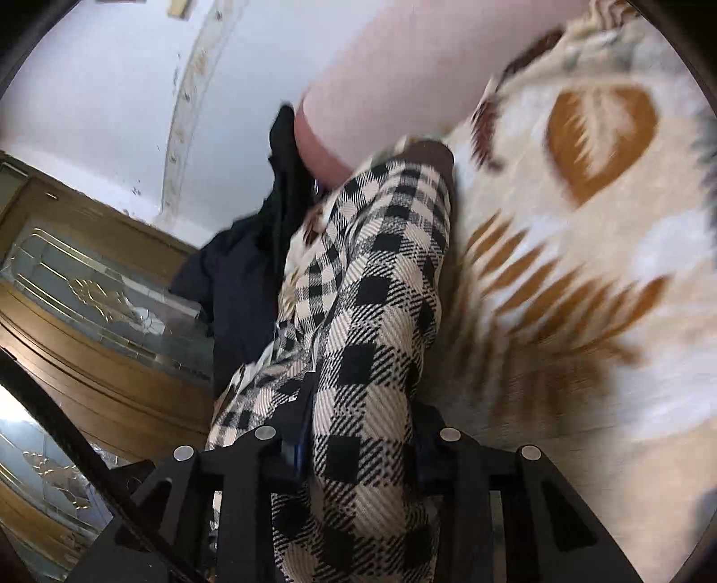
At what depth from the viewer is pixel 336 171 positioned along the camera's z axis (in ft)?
1.525

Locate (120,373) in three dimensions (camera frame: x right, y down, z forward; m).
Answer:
(-1.015, 0.294, 0.854)

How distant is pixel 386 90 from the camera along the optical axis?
0.325 meters

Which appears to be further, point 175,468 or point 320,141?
point 320,141

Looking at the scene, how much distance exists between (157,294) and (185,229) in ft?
0.999

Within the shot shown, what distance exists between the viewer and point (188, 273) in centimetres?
58.9

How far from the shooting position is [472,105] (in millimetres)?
293

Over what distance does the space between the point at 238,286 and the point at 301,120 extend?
357mm

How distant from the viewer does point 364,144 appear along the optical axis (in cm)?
40.7

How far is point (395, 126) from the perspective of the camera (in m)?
0.364

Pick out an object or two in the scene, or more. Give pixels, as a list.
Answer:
- leaf-print blanket (582, 224)

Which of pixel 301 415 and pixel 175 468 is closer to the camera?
pixel 175 468

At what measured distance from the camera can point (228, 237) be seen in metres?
0.577

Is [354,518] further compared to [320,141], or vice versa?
[320,141]

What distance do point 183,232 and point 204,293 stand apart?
597 millimetres

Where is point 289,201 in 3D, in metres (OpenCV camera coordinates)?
(-0.136, -0.215, 0.535)

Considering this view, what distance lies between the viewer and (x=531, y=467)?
6.1 cm

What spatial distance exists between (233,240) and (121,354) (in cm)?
88.6
